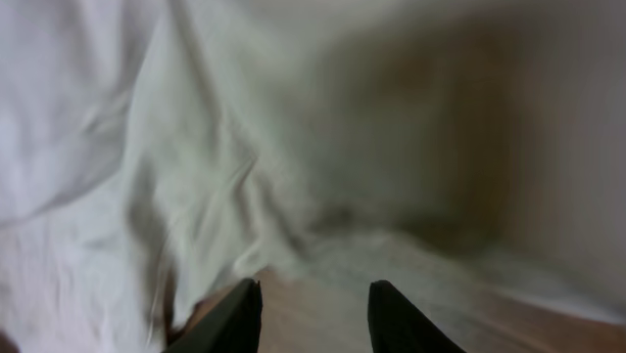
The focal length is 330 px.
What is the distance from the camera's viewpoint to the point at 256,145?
148 mm

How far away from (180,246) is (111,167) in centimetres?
5.9

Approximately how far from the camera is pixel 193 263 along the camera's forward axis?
7.09 inches

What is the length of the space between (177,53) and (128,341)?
0.190 metres

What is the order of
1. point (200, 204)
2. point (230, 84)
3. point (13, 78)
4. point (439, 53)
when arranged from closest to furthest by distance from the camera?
1. point (439, 53)
2. point (230, 84)
3. point (200, 204)
4. point (13, 78)

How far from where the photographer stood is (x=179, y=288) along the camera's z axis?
7.44 inches

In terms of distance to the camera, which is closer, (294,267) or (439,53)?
(439,53)

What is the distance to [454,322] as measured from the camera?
5.29 inches

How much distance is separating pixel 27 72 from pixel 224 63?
137 mm

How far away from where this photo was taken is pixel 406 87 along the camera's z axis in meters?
0.119

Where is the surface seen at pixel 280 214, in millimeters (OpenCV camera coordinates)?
(-15, 17, 152)

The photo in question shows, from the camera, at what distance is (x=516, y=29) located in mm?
103

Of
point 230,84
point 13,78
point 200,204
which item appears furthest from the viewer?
point 13,78

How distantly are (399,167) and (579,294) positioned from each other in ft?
0.250

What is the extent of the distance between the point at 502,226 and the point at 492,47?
0.062 meters

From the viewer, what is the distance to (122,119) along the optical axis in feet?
0.568

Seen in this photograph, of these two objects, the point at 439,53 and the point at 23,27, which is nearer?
the point at 439,53

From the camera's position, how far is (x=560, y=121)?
0.344 ft

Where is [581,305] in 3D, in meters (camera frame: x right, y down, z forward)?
(0.095, 0.046, 0.116)

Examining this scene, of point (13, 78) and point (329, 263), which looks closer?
point (329, 263)

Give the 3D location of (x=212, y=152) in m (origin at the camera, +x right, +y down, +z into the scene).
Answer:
(-0.047, -0.011, 0.157)

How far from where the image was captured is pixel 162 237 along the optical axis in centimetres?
18.4

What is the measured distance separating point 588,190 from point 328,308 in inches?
4.40
